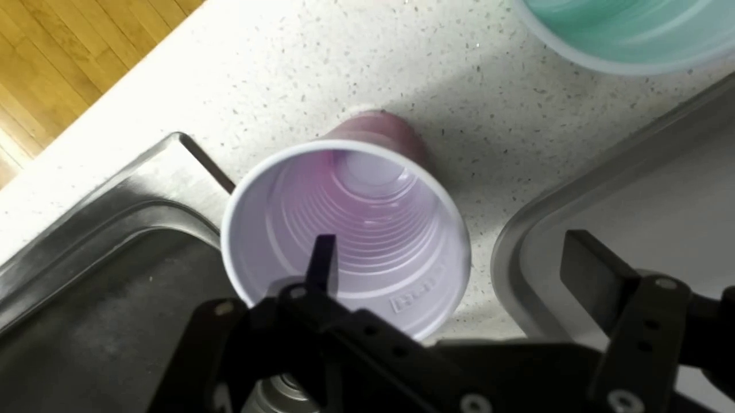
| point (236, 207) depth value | 150 mm |
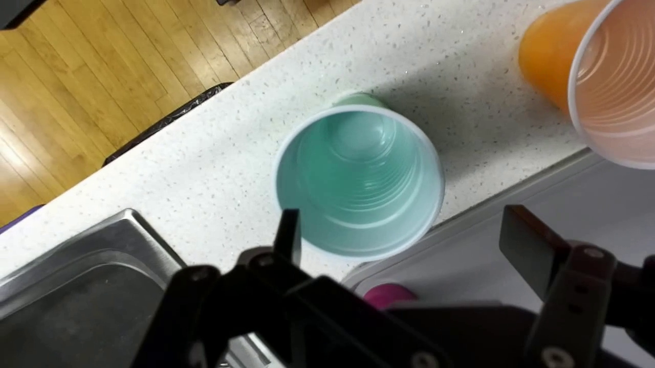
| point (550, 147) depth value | 300 mm |
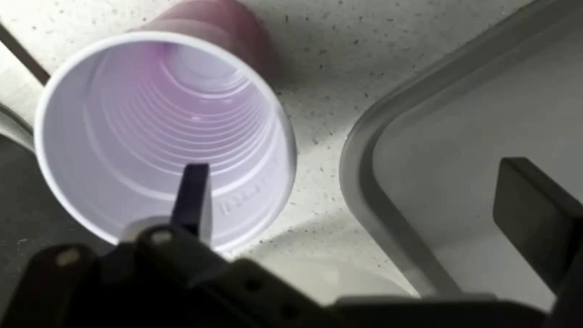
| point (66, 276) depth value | 100 mm |
